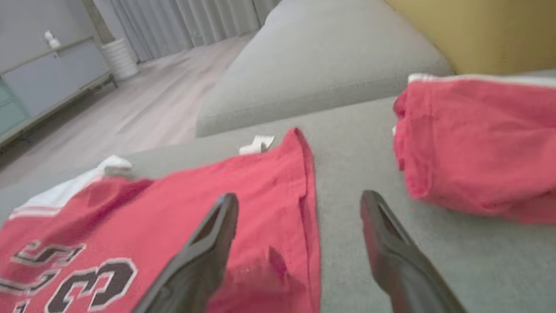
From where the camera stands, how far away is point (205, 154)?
15.53 inches

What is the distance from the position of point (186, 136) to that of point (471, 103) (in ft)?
4.732

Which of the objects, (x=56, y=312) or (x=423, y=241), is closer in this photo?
(x=423, y=241)

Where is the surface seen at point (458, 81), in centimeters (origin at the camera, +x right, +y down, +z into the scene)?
(15.3, -6.3, 25.2)

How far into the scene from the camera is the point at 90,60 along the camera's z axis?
9.151ft

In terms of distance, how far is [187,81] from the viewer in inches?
98.10

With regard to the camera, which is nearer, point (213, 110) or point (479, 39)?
point (479, 39)

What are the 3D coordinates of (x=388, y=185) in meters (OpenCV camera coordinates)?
(0.091, 0.024, 0.245)

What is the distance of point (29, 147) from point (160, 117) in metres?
1.090

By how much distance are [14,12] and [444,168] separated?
3.492 m

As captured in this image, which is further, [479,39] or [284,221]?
[479,39]

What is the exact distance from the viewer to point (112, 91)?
3052mm

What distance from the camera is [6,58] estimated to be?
8.055ft

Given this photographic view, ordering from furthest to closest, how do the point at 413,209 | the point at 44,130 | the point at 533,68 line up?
1. the point at 44,130
2. the point at 533,68
3. the point at 413,209

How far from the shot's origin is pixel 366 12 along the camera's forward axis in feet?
3.157

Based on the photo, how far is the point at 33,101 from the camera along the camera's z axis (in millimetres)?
2219

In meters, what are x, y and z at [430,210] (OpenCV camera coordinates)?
(0.111, 0.039, 0.212)

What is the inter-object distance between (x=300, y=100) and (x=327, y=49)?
0.199 meters

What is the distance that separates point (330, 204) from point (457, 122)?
0.373ft

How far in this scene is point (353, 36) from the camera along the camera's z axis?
2.501 ft

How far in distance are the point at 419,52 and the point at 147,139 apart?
142.5cm

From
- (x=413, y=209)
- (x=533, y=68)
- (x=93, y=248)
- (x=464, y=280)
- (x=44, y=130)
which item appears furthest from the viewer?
(x=44, y=130)

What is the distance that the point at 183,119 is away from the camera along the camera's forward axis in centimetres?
176.3
